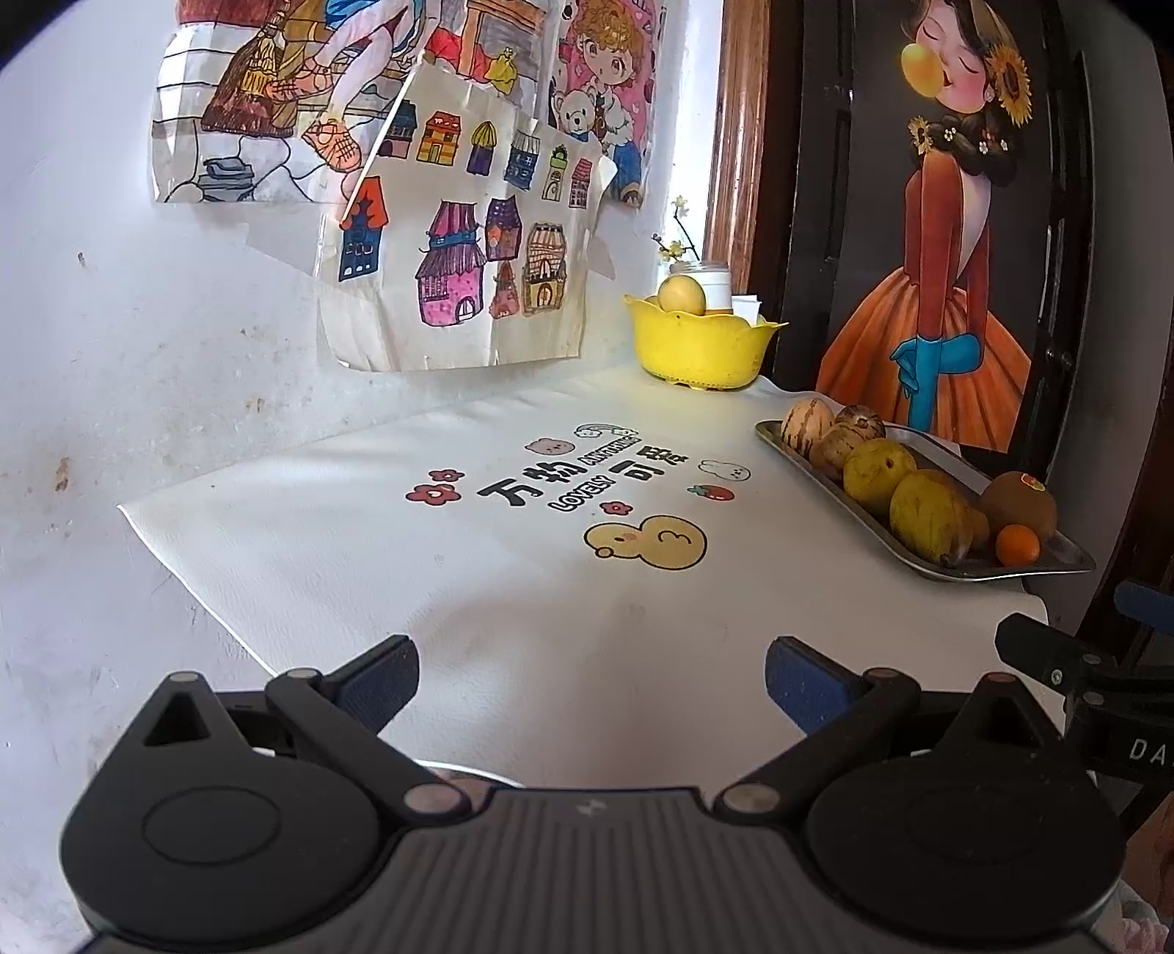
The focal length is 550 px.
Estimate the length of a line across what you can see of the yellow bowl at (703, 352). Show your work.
True size ≈ 16.5 cm
Edges: (634, 337), (762, 359)
Size in the image = √((762 − 634)² + (359 − 337)²) = 130 px
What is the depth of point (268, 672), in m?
0.160
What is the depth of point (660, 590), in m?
0.241
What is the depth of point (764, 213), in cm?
82.2
